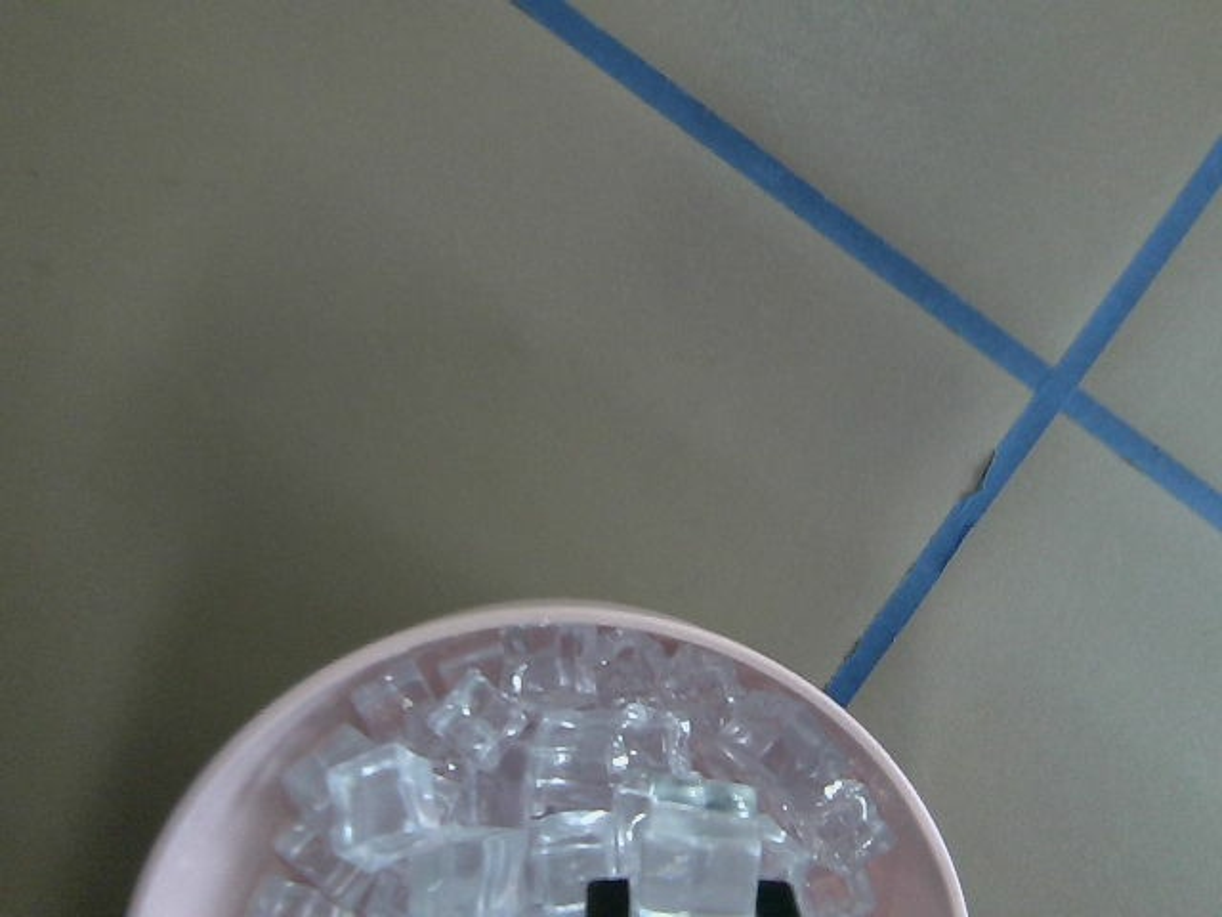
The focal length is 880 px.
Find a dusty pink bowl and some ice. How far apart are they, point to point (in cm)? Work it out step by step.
Dusty pink bowl: pixel (210, 858), depth ≈ 22.7 cm
Ice: pixel (569, 841), depth ≈ 23.8 cm
Offset across the image ≈ 9.2 cm
Depth offset = 23.8 - 22.7 = 1.1 cm
Distance = √(offset across the image² + depth offset²) = √(9.2² + 1.1²) = 9.3 cm
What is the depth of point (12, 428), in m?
0.280
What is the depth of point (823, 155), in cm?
28.6
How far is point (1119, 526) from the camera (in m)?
0.304
